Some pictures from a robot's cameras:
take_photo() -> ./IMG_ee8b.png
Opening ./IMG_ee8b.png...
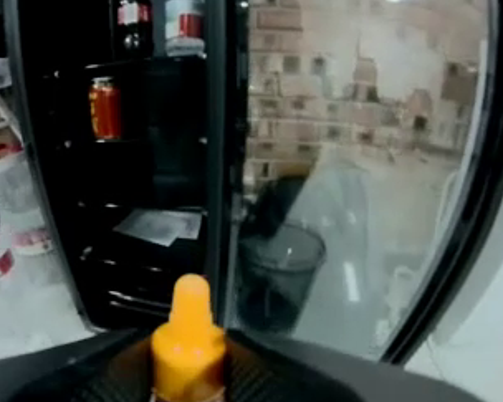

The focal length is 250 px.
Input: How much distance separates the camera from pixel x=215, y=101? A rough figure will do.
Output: I'd say 259mm.
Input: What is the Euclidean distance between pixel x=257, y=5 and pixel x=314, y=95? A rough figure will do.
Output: Close to 283mm.
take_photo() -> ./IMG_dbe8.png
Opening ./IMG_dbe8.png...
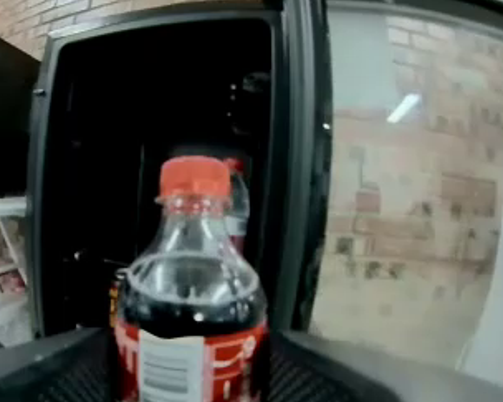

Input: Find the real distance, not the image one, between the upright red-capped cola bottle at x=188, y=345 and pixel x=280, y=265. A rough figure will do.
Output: roughly 150mm
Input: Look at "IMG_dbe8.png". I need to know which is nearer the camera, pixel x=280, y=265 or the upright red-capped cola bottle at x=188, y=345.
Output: The upright red-capped cola bottle at x=188, y=345 is nearer the lens.
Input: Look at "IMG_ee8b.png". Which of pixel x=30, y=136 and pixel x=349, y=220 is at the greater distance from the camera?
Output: Pixel x=349, y=220 sits farther back.
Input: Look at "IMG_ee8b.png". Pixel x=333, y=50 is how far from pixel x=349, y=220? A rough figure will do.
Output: It comes to 449mm.
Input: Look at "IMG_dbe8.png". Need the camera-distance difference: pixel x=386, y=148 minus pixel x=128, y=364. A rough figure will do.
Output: Pixel x=386, y=148 is farther by 161mm.
